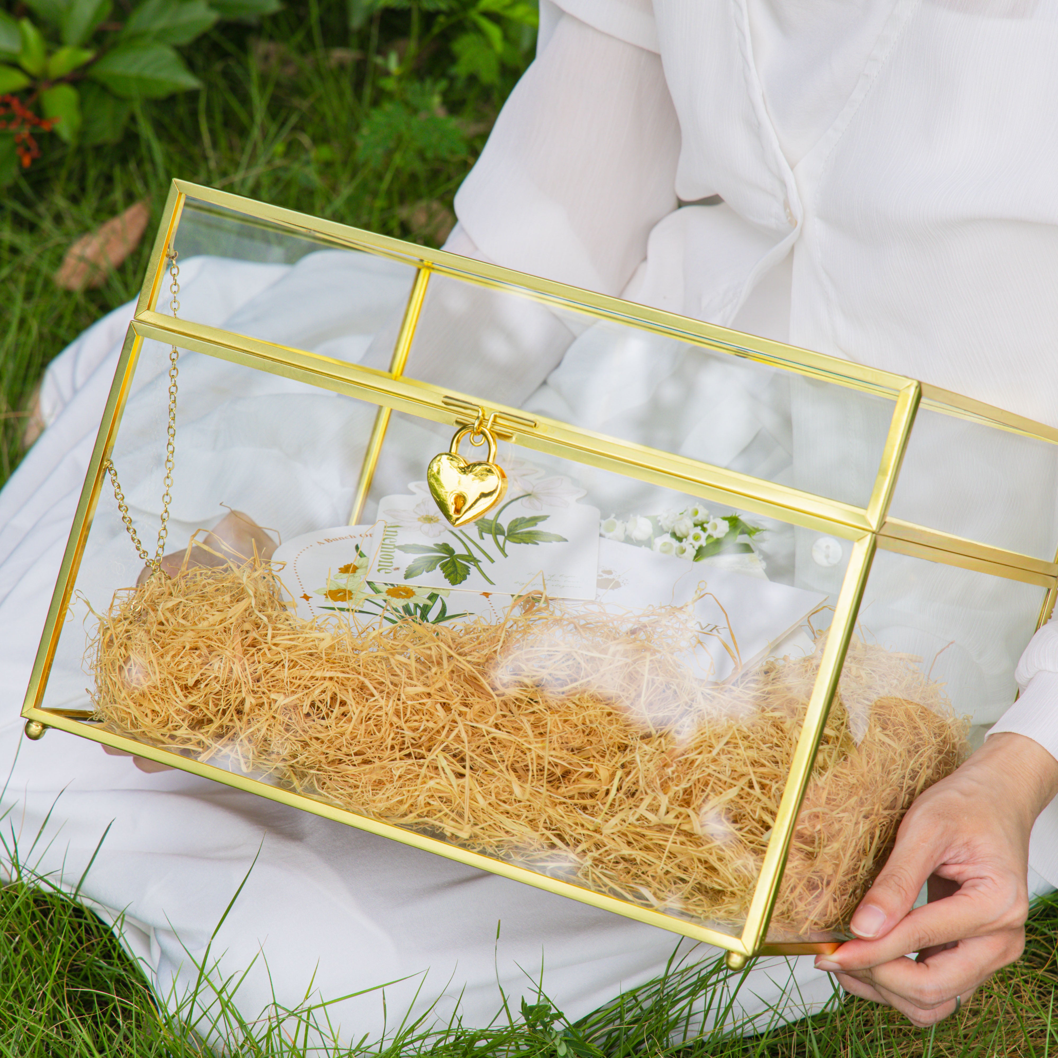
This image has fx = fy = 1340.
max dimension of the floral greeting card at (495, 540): 9.4 cm.
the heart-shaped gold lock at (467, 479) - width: 3.6 cm.
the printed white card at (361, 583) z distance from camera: 60.0 cm.
